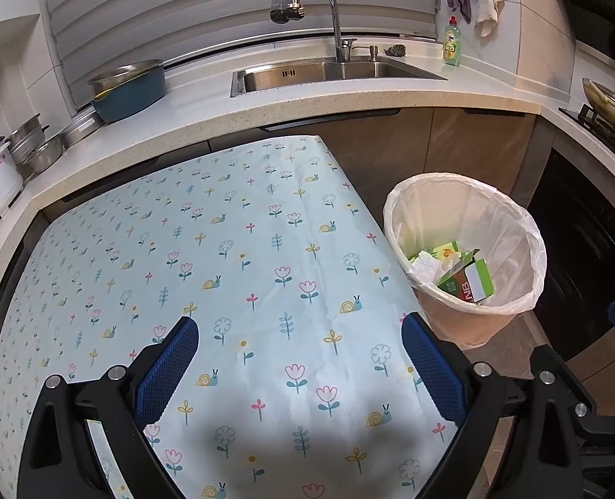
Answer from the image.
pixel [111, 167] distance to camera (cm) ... 41
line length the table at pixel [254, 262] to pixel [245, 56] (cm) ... 88
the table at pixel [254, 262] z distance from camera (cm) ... 26
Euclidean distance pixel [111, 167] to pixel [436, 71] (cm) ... 93
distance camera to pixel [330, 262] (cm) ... 26
